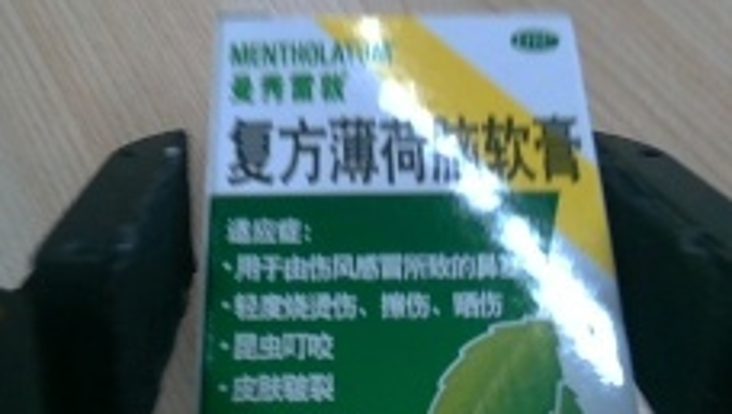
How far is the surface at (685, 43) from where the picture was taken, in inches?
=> approx. 5.7 inches
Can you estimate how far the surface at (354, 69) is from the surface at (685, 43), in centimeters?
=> approx. 8.9 centimeters
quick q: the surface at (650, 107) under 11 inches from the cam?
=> yes
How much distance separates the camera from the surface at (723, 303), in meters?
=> approx. 0.068 meters
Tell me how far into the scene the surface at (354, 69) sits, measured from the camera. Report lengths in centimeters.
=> approx. 8.8 centimeters
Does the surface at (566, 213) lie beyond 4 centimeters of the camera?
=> yes
